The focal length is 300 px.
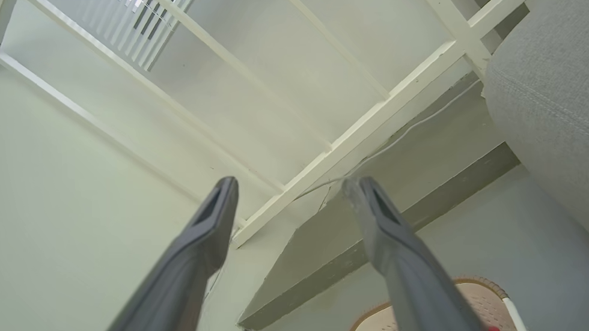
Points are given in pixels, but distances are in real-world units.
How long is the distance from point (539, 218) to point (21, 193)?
3.853 ft

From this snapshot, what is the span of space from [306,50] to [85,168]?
0.738 m

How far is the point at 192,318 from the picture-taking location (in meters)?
0.070

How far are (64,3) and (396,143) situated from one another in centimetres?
110.7

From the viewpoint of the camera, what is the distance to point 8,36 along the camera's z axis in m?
0.743

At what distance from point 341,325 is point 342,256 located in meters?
0.165

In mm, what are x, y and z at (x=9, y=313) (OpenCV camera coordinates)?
(-720, 375, 694)

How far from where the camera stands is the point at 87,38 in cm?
68.4

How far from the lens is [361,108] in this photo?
997 millimetres

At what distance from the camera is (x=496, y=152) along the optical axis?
0.615m

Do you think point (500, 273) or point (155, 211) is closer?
point (500, 273)

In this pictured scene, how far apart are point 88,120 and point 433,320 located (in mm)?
967

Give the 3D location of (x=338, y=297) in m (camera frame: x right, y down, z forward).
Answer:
(0.118, 0.359, 0.802)

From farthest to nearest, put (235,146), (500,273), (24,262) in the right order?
1. (235,146)
2. (24,262)
3. (500,273)

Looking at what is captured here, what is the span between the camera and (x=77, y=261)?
2.544ft

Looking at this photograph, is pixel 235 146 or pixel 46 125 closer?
pixel 46 125

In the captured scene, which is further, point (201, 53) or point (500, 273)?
point (201, 53)

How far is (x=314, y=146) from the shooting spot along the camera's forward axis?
1070 mm

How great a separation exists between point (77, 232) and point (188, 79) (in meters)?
0.567

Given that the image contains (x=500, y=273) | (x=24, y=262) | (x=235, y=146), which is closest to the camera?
(x=500, y=273)

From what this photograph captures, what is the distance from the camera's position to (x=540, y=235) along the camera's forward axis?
0.509 metres

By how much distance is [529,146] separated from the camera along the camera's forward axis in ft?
1.125

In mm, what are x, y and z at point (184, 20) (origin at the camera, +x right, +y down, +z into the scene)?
(-246, -324, 642)
